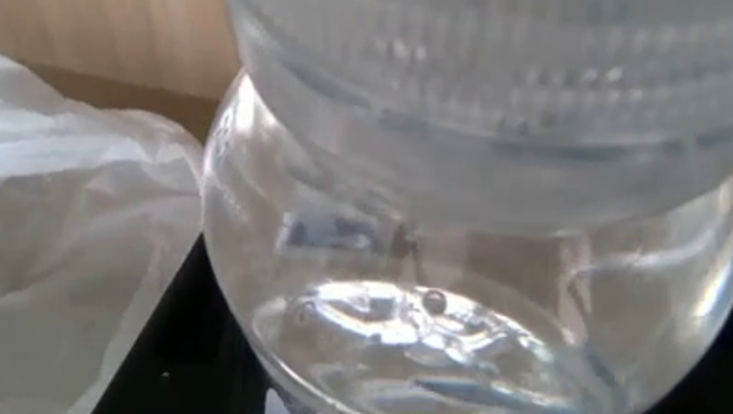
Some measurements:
Comparing how far the point at [70, 275] and the point at [17, 17] are from the camera, the nearer is the point at [70, 275].
Relative to the camera, the point at [85, 49] sits at a depth of 19.6 inches.
Between the point at [8, 396] and the point at [100, 32], the one that lies farther from the camera is the point at [100, 32].
The point at [109, 275] lies at roughly 15.7 inches from the camera.
Measured from the camera, the point at [119, 262] is 15.7 inches away.
